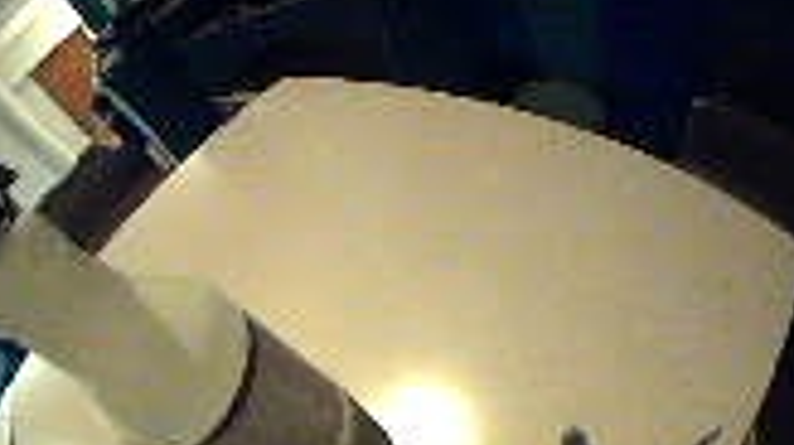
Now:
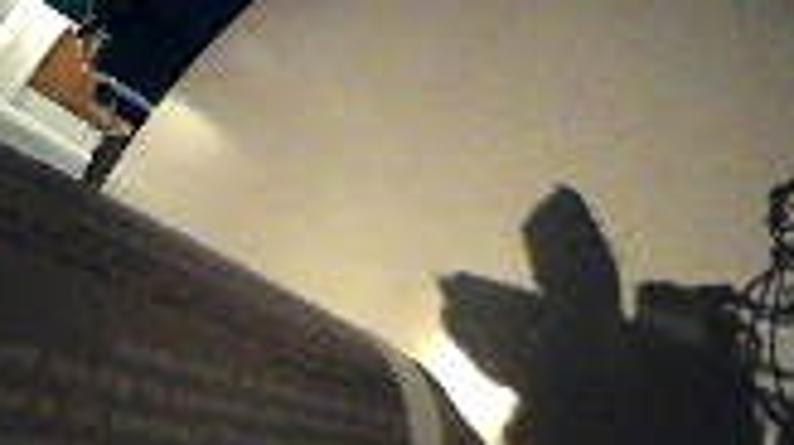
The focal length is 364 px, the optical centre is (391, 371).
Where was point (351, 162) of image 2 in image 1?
[322, 282]
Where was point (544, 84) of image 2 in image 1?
[420, 254]
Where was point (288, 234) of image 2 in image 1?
[285, 315]
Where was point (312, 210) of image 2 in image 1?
[299, 305]
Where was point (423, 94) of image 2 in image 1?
[363, 248]
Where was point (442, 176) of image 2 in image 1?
[363, 301]
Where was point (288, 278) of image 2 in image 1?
[284, 339]
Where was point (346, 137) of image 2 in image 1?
[321, 265]
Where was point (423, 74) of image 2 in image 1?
[366, 234]
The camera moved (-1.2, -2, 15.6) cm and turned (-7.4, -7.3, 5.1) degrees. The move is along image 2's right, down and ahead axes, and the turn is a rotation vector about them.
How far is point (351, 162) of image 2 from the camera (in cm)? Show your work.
Same point in image 1: (322, 282)
Lens distortion: too large to triangulate
Depth: about 14.9 cm
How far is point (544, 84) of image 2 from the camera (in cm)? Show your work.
Same point in image 1: (420, 254)
Lens distortion: too large to triangulate
Depth: about 11.3 cm
